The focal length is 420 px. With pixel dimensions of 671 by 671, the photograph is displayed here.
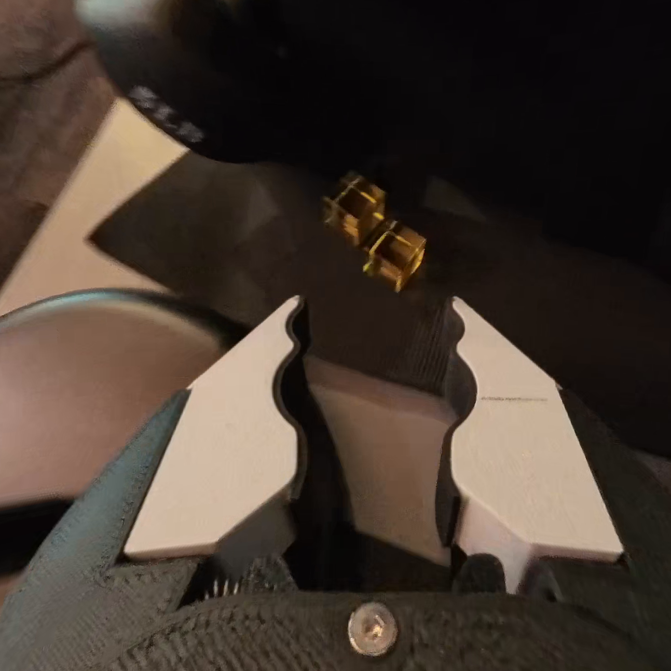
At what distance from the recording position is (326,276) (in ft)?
0.785

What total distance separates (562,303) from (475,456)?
0.182 metres

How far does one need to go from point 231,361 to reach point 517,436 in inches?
2.68

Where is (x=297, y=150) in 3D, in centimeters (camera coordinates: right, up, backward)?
(-1.8, 9.9, -22.9)

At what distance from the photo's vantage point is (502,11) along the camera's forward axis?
13.6cm

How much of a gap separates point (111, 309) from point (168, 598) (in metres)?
0.200

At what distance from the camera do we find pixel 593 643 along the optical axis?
45 mm

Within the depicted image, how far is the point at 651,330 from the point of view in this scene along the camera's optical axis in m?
0.209

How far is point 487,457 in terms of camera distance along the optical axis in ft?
0.243

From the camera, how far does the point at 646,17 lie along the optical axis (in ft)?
0.388

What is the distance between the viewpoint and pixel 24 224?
117.8 centimetres

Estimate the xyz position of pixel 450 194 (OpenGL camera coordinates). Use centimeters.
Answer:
(7.2, 8.5, -25.0)

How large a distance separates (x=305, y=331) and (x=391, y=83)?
0.128 metres

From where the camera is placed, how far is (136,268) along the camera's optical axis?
0.223 m

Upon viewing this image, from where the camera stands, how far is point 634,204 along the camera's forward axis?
0.606 ft

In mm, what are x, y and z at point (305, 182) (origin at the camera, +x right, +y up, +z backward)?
(-16, 95, -265)
